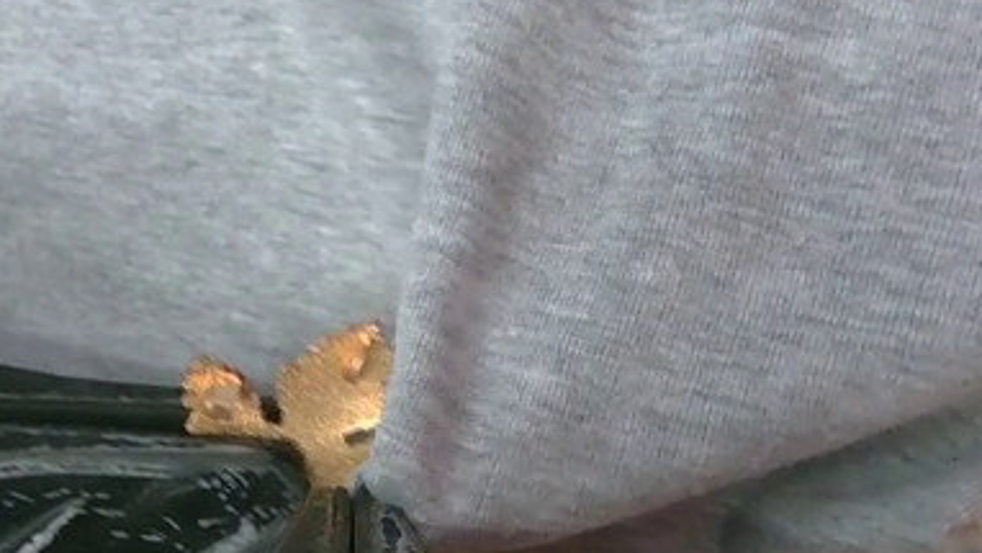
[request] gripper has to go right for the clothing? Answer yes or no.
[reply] yes
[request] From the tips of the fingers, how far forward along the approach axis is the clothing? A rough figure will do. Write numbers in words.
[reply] three centimetres
